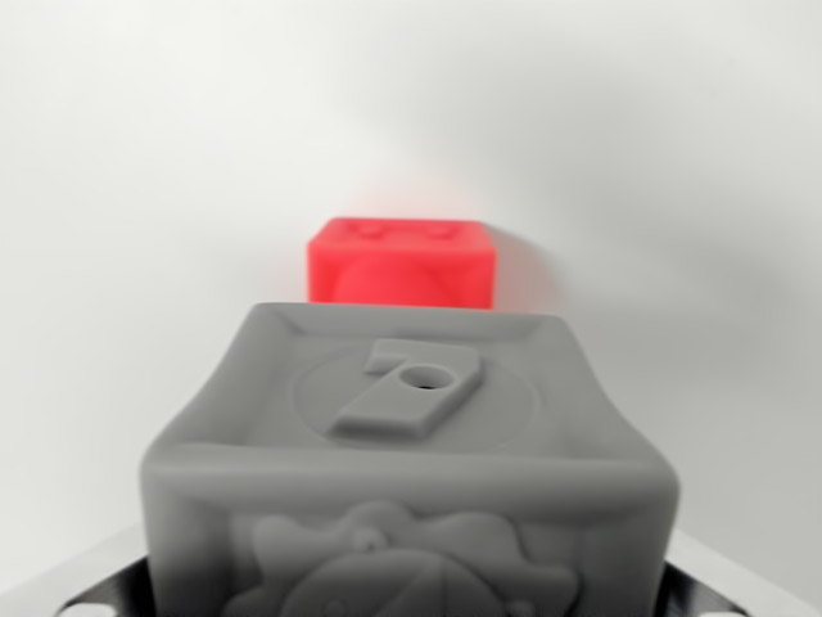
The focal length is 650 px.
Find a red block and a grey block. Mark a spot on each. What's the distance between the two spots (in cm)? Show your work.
Red block: at (409, 262), depth ≈ 18.7 cm
Grey block: at (392, 491), depth ≈ 6.9 cm
Gap in the image plane ≈ 3.3 cm
Depth gap = 18.7 − 6.9 = 11.8 cm
Straight-line distance = √(gap in the image plane² + depth gap²) = √(3.3² + 11.8²) = 12.3 cm
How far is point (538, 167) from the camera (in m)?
0.23
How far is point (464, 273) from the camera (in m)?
0.19
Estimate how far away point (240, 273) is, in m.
0.24
